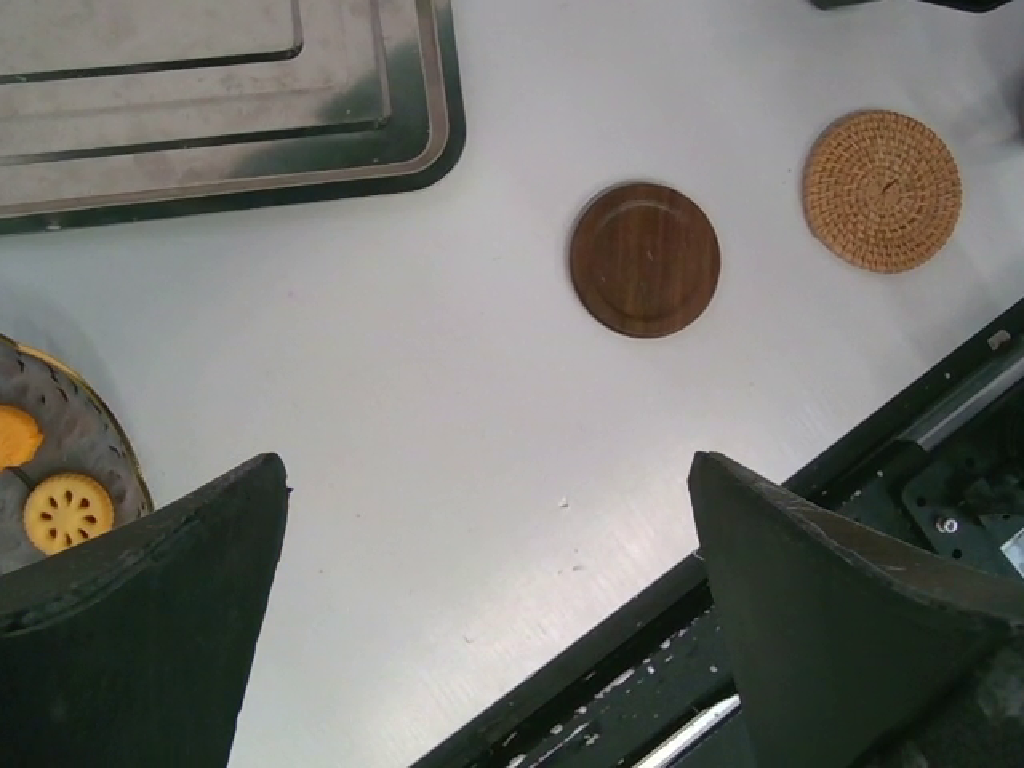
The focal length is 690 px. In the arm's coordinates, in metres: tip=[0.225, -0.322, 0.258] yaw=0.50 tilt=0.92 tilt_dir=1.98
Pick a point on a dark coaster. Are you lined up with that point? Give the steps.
Dark coaster: pixel (645, 244)
Going straight down, the gripper lands at: (445, 430)
Offset right in the image: about 0.117 m
Offset up in the image: about 0.107 m
Image right, in the arm's axes = (cos(yaw), sin(yaw)) = (cos(0.50), sin(0.50)) = (0.878, 0.479)
Image up, in the arm's axes = (-sin(yaw), cos(yaw)) = (-0.479, 0.878)
Move = offset right * image right + offset up * image up = 0.117 * (0.878, 0.479) + 0.107 * (-0.479, 0.878) = (0.051, 0.150) m
Goal = tip + move = (0.225, -0.322) + (0.051, 0.150) = (0.276, -0.172) m
Length of the move = sqrt(0.051^2 + 0.150^2) = 0.158 m
Lined up (within 0.02 m)? 0.158 >= 0.02, so no
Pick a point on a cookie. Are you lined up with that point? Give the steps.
Cookie: pixel (71, 511)
Going straight down, the gripper lands at: (445, 430)
Offset right in the image: about -0.200 m
Offset up in the image: about -0.040 m
Image right, in the arm's axes = (cos(yaw), sin(yaw)) = (cos(0.50), sin(0.50)) = (0.878, 0.479)
Image up, in the arm's axes = (-sin(yaw), cos(yaw)) = (-0.479, 0.878)
Move = offset right * image right + offset up * image up = -0.200 * (0.878, 0.479) + (-0.040) * (-0.479, 0.878) = (-0.156, -0.131) m
Goal = tip + move = (0.225, -0.322) + (-0.156, -0.131) = (0.069, -0.453) m
Length of the move = sqrt((-0.156)^2 + (-0.131)^2) = 0.204 m
Lined up (within 0.02 m)? 0.204 >= 0.02, so no
